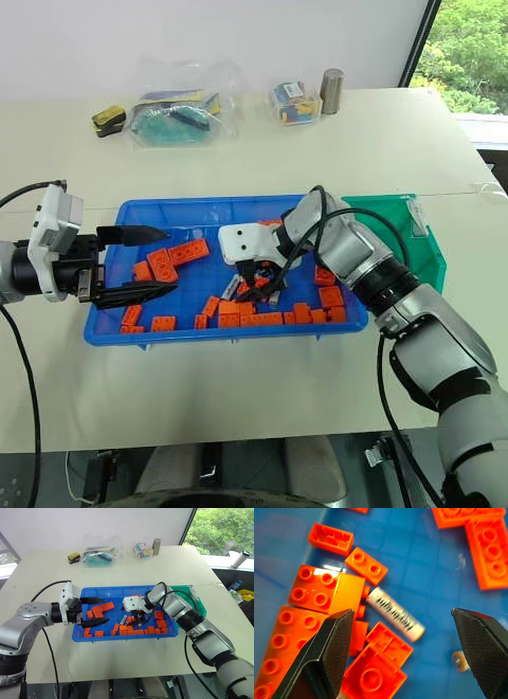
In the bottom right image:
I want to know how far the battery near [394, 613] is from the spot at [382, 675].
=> About 4.4 centimeters
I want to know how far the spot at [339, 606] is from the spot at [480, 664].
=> About 8.7 centimeters
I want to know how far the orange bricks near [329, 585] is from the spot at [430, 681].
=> About 10.5 centimeters
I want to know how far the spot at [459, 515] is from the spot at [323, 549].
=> About 11.9 centimeters
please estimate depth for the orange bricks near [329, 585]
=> About 11.2 centimeters
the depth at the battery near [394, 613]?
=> About 11.7 centimeters
